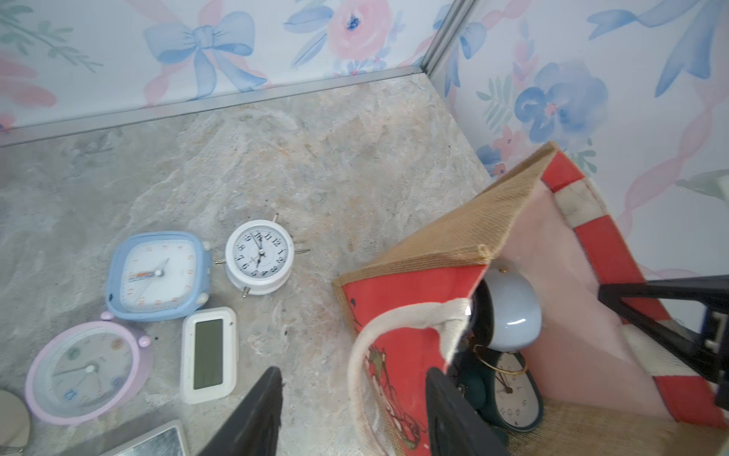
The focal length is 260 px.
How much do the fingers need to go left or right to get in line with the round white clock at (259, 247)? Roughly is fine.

13 centimetres to the left to line up with the round white clock at (259, 247).

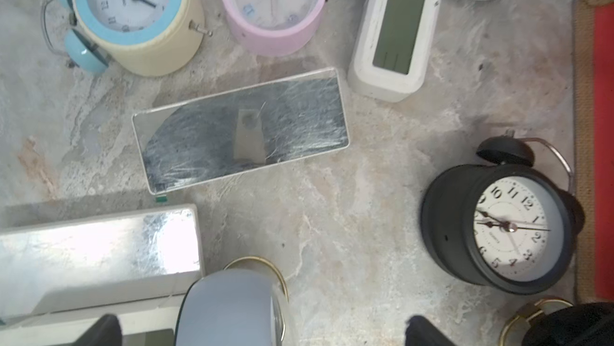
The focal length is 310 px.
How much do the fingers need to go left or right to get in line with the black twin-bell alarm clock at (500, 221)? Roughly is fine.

16 centimetres to the right to line up with the black twin-bell alarm clock at (500, 221).

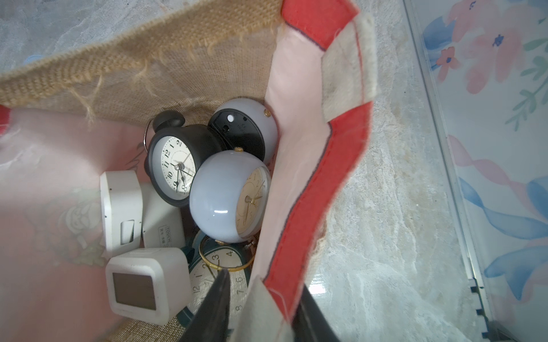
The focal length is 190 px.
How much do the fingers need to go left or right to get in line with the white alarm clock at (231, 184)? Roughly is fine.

3 centimetres to the left to line up with the white alarm clock at (231, 184).

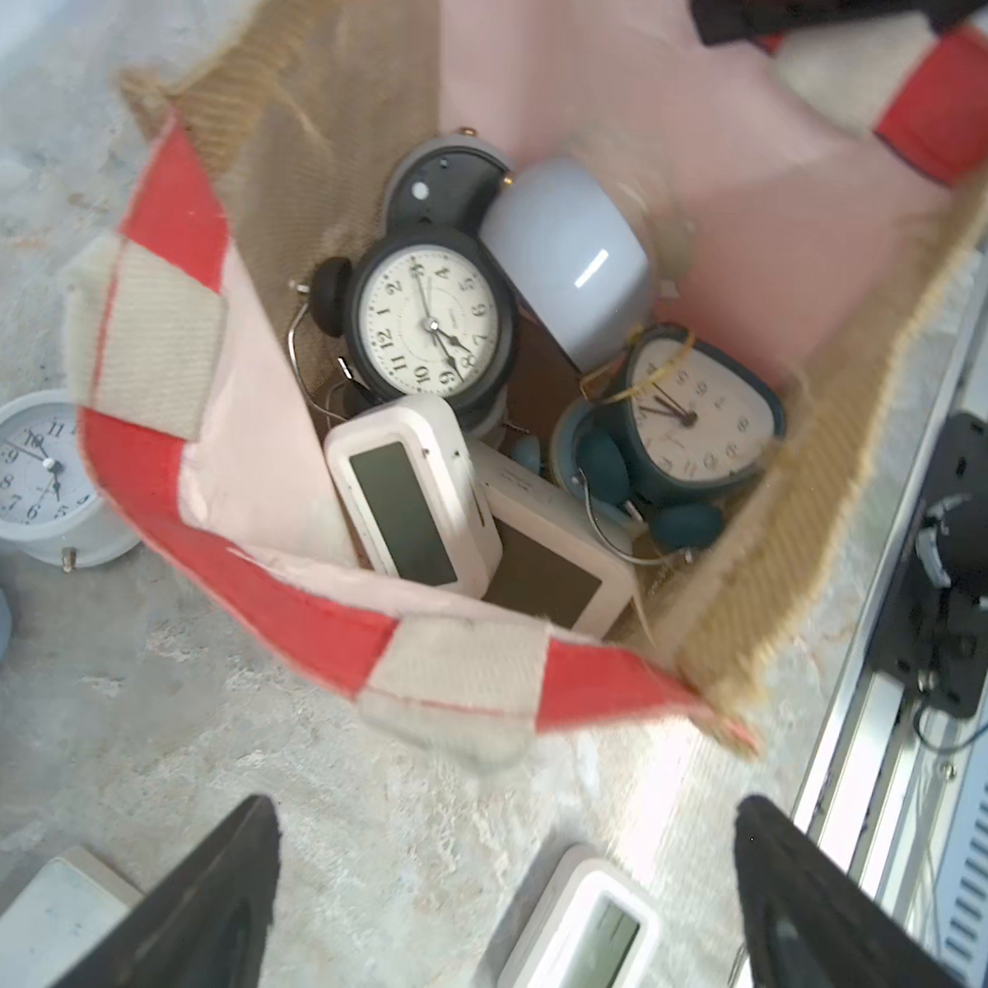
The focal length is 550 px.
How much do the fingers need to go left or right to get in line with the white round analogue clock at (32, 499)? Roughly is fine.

26 centimetres to the left to line up with the white round analogue clock at (32, 499).

